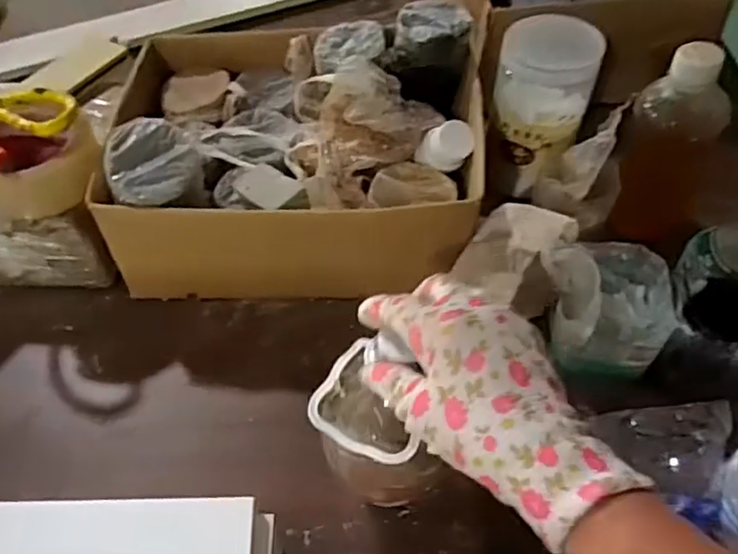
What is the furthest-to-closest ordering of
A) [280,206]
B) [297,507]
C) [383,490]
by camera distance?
[280,206] > [297,507] > [383,490]

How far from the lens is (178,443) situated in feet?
1.60

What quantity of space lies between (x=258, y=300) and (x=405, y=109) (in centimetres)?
20.9

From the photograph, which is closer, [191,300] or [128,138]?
[128,138]

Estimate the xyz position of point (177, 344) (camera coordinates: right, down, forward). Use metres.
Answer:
(-0.169, 0.059, 0.547)

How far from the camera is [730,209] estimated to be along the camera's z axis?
66.1cm

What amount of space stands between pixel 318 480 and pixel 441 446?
7.49 inches

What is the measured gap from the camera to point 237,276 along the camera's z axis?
0.56m

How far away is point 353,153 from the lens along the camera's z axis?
0.55 meters

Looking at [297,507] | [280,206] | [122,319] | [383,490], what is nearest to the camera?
[383,490]

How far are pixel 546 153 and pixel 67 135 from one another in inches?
16.43

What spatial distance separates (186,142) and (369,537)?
12.77 inches

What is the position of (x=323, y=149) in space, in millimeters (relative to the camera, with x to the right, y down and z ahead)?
(-40, -109, 549)

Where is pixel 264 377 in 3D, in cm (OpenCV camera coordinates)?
(-8.7, 8.4, 52.3)

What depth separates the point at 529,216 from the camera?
0.50 m

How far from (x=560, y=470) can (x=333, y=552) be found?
0.22 meters

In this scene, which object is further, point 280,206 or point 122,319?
point 122,319

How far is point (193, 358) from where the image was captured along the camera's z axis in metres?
0.54

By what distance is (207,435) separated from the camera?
0.49 metres

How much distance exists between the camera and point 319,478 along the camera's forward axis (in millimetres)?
469

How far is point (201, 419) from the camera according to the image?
19.78 inches

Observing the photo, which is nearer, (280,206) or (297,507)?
(297,507)

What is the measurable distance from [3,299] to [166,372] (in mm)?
188
